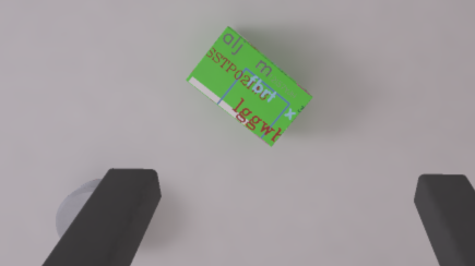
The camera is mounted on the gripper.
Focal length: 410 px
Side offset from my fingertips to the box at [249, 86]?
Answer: 1.6 inches to the left
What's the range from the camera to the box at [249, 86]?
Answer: 15.0 inches
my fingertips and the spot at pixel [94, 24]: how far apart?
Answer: 15.1 inches
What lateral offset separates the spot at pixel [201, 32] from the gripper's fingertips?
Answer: 3.7 inches to the left
